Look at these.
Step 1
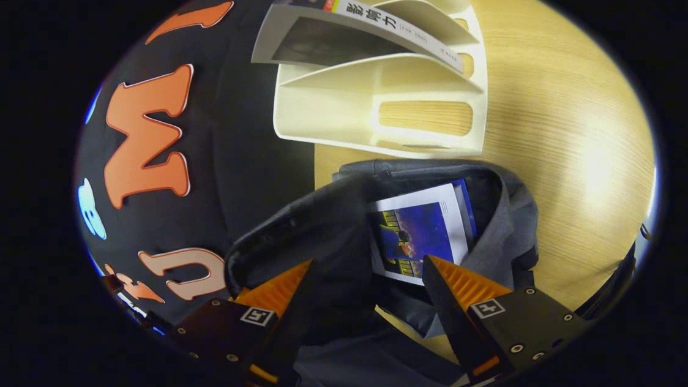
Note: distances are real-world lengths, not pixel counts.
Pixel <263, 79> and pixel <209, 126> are 20.3 cm apart.
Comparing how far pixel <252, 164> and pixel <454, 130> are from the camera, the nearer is pixel <454, 130>.
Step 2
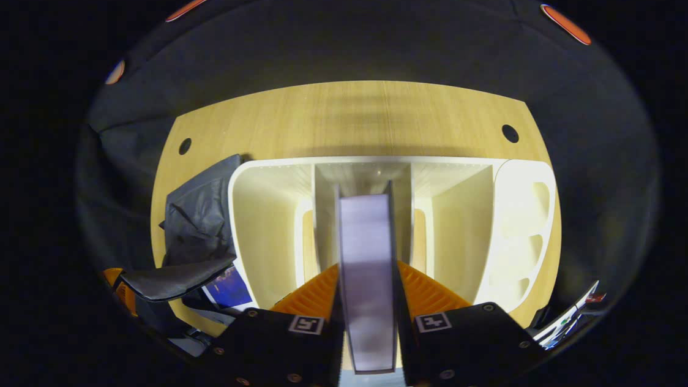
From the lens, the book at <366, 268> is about 13.3 cm away.
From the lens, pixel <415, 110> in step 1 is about 25.3 cm away.
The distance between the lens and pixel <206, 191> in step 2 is 31.9 cm.
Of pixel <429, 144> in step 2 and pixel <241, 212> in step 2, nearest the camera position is pixel <241, 212> in step 2.
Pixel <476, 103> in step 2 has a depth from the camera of 37.8 cm.
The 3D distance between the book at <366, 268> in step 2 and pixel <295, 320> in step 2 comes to 7.5 cm.
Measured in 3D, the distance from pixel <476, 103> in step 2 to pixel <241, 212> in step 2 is 57.1 cm.
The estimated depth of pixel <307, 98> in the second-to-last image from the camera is 25.4 cm.
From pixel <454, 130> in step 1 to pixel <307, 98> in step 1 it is 21.2 cm.
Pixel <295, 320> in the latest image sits 6.8 cm from the camera.
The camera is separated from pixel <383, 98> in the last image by 38.8 cm.
